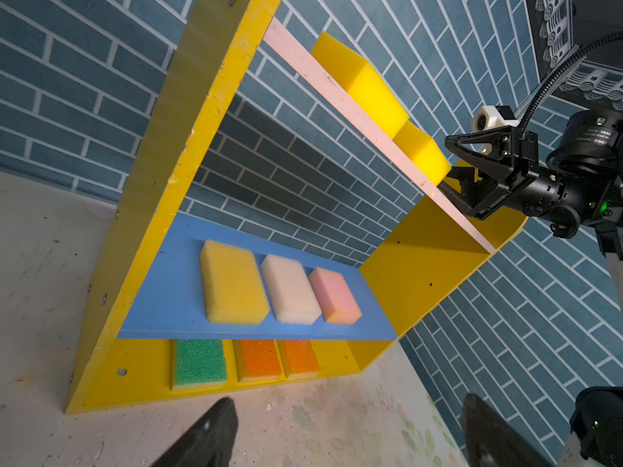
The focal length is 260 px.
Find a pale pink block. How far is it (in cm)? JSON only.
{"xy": [339, 305], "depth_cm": 45.2}
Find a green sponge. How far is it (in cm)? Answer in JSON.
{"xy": [198, 362], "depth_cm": 38.2}
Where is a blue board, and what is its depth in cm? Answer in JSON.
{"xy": [167, 310], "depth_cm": 28.3}
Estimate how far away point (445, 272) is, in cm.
54.5
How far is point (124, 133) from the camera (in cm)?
47.1
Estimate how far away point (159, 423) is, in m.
0.33
